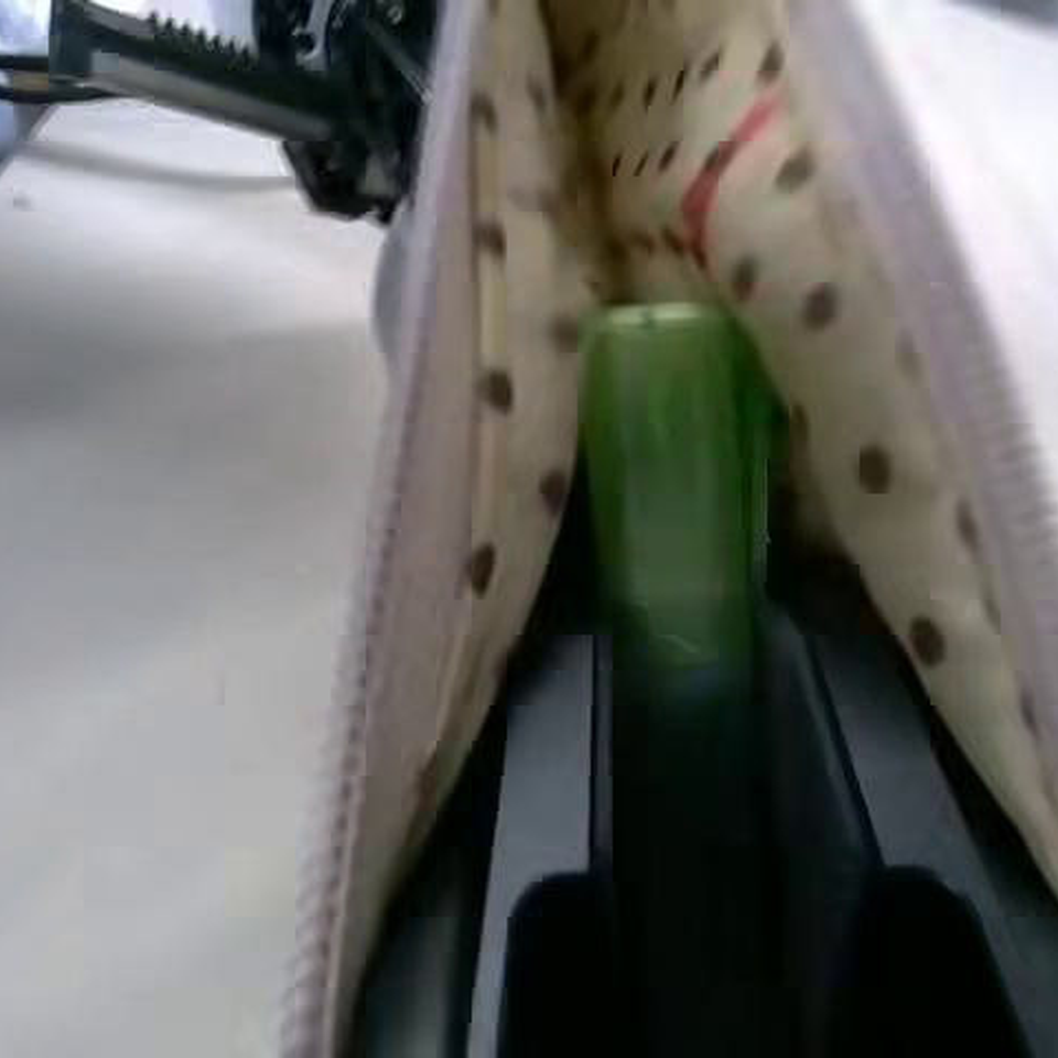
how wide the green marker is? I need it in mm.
15

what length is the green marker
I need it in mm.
31

